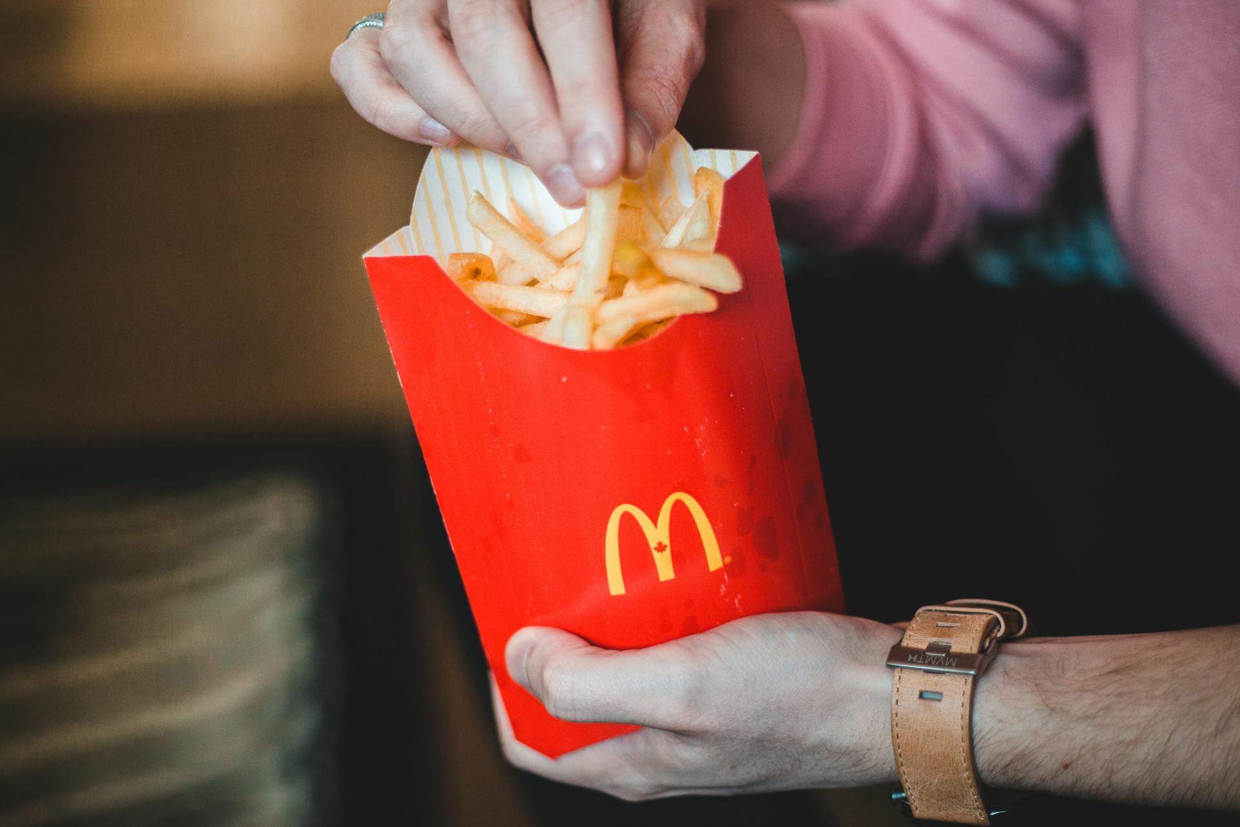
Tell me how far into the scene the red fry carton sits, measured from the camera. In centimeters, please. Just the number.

27.2

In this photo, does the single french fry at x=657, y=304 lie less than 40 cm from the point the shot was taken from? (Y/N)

Y.

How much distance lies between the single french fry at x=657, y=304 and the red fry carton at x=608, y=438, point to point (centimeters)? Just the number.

4.0

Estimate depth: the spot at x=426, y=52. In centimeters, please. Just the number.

28.5

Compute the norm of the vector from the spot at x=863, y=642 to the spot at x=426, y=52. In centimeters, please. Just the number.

20.2

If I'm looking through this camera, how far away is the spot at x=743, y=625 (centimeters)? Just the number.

29.1

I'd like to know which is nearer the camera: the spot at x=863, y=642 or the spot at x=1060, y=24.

spot at x=863, y=642

